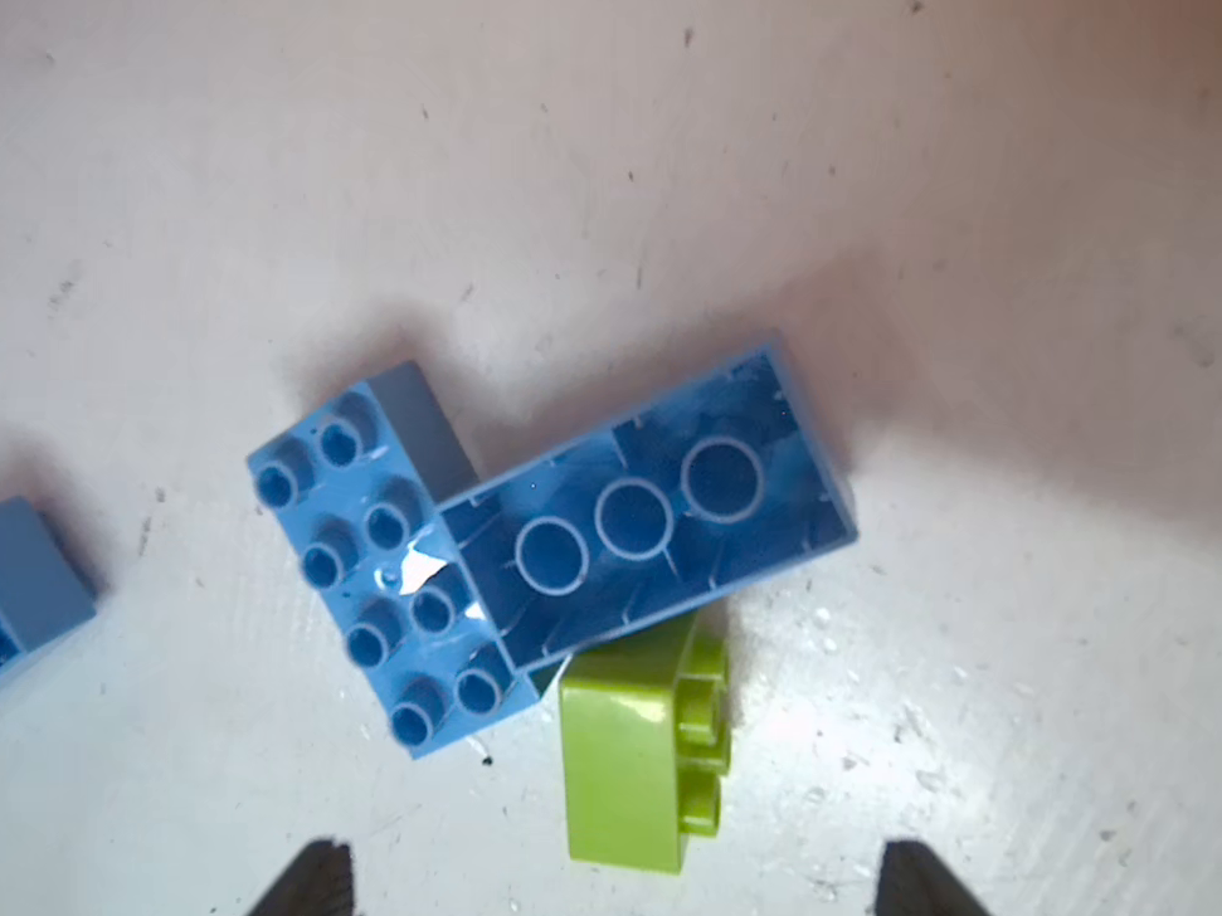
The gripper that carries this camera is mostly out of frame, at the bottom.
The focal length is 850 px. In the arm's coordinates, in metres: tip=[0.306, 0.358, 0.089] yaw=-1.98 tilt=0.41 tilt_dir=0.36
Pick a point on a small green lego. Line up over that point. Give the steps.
Small green lego: at (639, 754)
Going straight down, the gripper lands at: (676, 691)
Offset right in the image ≈ -0.005 m
Offset up in the image ≈ -0.009 m
Image right, in the arm's axes = (cos(yaw), sin(yaw)) = (cos(-1.98), sin(-1.98)) = (-0.398, -0.917)
Image up, in the arm's axes = (-sin(yaw), cos(yaw)) = (0.917, -0.398)
Move = offset right × image right + offset up × image up = -0.005 × (-0.398, -0.917) + (-0.009) × (0.917, -0.398) = (-0.006, 0.008) m
Target = tip + move = (0.306, 0.358) + (-0.006, 0.008) = (0.300, 0.366) m
Length of the move = √((-0.006)² + 0.008²) = 0.010 m
Already lined up (within 0.02 m)? 0.010 < 0.02, so yes
